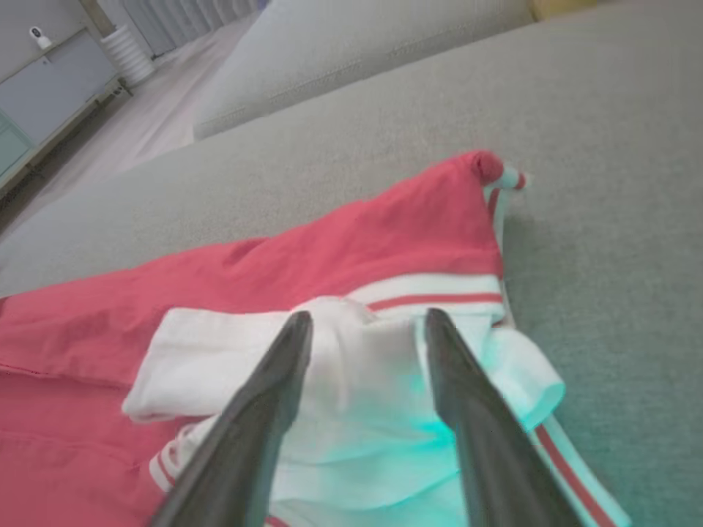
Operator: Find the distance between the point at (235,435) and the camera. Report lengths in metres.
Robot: About 0.068 m
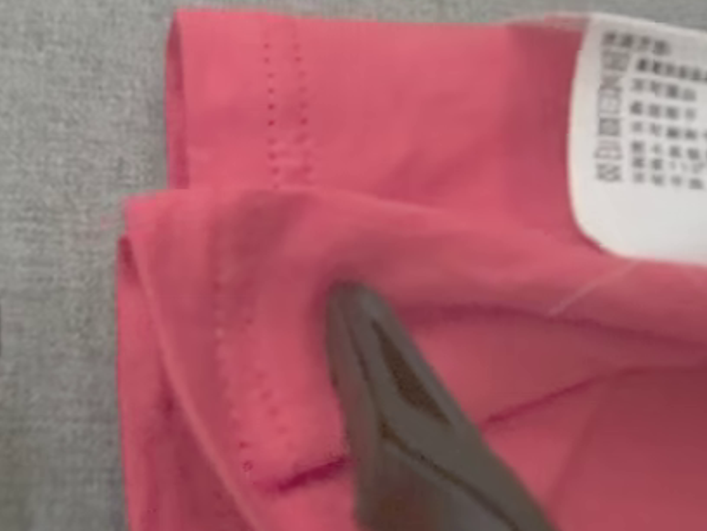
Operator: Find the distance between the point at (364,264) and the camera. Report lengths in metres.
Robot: About 0.111 m
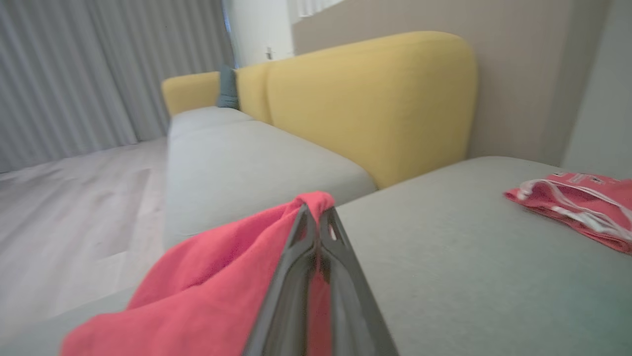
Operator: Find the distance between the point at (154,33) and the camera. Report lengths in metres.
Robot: About 2.760 m
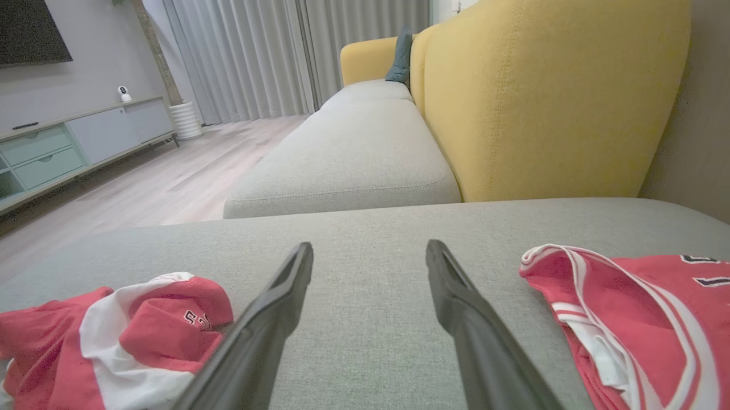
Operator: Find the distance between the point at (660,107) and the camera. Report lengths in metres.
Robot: About 0.426 m
